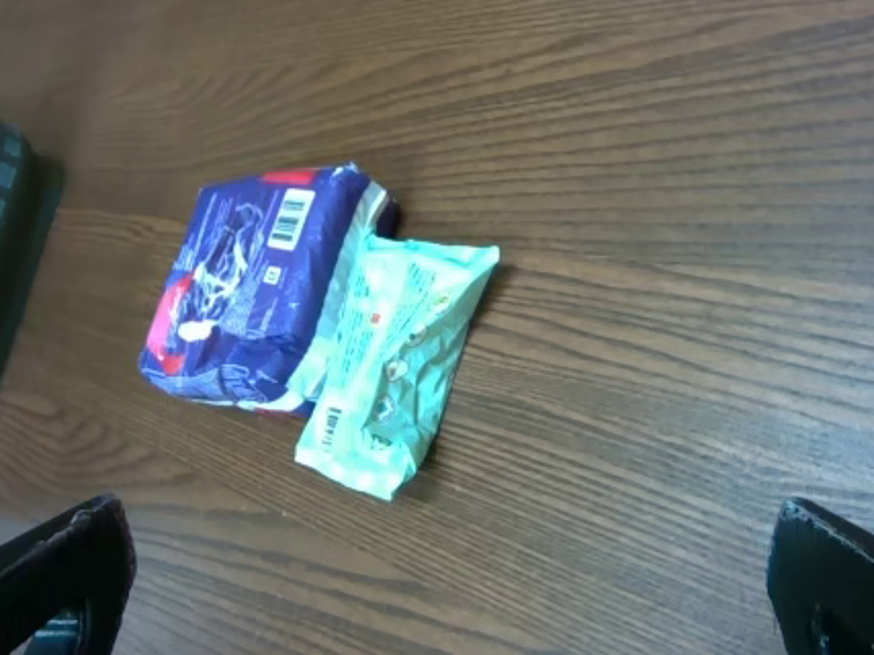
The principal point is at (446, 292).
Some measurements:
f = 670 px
What move, in centimeters along the camera axes (x right, y down, z forward), would bring the gripper's fingertips exactly to the teal packet?
Answer:
(-1.3, -4.0, 22.0)
